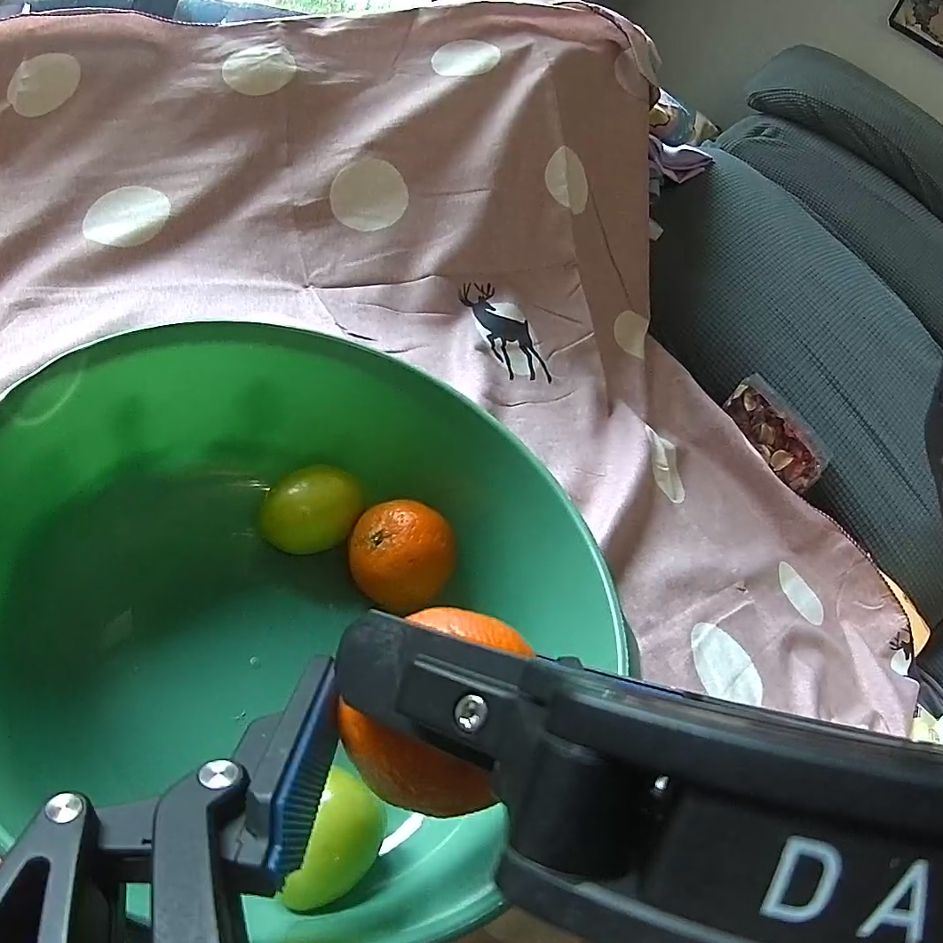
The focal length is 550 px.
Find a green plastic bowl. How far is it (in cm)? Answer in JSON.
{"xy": [99, 617], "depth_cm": 15.9}
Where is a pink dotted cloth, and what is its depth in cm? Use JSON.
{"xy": [342, 200], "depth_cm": 37.2}
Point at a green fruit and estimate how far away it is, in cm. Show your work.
Location: (312, 509)
Opposite edges: (286, 551), (334, 467)
Size in the image = sqrt((334 - 286)^2 + (551 - 467)^2) = 97 px
Physical size ≈ 3.8 cm
Depth = focal length * physical size / size in the image = 550 * 3.8 / 97 = 21.5 cm
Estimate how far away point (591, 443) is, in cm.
40.1
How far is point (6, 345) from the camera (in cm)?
21.6
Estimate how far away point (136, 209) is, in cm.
29.4
